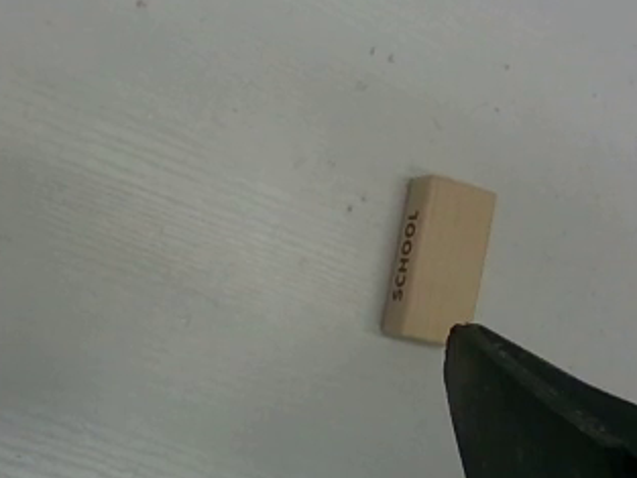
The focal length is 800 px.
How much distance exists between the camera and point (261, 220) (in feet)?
0.900

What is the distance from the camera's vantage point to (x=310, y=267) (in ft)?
0.925

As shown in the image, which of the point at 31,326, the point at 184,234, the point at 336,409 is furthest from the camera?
the point at 336,409

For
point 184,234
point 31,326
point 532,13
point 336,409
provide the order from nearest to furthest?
point 31,326 < point 184,234 < point 336,409 < point 532,13

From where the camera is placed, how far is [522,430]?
11.5cm

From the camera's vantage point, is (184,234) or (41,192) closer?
(41,192)

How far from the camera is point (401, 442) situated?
0.976 ft

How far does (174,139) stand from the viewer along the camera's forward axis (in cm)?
26.1

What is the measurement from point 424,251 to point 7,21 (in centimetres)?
16.0

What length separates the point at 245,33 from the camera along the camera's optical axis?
10.73 inches

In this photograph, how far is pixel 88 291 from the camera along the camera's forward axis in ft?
0.813

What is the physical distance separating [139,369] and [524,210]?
0.540 feet

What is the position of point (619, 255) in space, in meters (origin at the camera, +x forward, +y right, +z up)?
(0.345, 0.125, -0.007)

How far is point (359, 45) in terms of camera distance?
0.958 ft

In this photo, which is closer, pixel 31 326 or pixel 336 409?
pixel 31 326

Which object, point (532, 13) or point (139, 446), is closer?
point (139, 446)

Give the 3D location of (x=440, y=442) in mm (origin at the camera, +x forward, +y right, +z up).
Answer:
(305, 46, -77)

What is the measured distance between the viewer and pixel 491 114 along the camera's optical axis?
31.7cm

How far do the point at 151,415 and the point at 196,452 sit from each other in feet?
0.067

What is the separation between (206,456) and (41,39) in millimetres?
146

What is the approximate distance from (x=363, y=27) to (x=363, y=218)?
0.070 m

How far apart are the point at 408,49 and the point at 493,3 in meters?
0.045

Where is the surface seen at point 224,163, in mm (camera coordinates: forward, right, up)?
(269, -32, 26)
